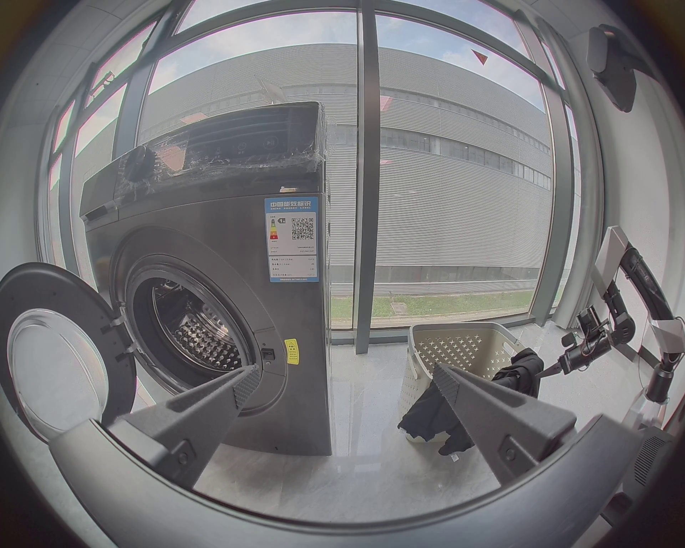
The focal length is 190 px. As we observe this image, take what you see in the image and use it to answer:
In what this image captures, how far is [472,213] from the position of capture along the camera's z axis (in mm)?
859

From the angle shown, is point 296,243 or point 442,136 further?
point 442,136

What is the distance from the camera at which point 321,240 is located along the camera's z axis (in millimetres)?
230

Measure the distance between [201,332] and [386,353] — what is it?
83.9 cm

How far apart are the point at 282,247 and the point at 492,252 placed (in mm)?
1224

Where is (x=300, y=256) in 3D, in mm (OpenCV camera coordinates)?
(-53, -22, 230)

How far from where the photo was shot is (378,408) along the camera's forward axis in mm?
610

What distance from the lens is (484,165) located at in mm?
768

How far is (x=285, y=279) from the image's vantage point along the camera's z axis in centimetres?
23.9

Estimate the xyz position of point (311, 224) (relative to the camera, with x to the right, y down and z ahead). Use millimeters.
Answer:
(-37, -60, 219)

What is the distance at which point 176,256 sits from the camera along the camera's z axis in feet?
0.733

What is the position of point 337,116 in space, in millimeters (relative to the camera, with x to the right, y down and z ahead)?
(-23, -728, 693)

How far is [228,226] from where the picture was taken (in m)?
0.212

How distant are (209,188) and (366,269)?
2.126 ft

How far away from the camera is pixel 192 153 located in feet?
0.570

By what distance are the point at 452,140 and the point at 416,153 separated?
23.5 centimetres

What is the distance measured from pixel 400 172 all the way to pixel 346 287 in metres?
0.626

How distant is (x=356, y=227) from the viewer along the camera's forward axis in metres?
0.785

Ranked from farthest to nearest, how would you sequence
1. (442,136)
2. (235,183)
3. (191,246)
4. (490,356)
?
1. (442,136)
2. (490,356)
3. (191,246)
4. (235,183)

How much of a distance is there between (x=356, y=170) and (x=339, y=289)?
587mm

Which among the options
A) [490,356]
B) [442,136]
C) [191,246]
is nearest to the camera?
[191,246]

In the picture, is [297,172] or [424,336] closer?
[297,172]

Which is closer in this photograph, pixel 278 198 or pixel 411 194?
pixel 278 198
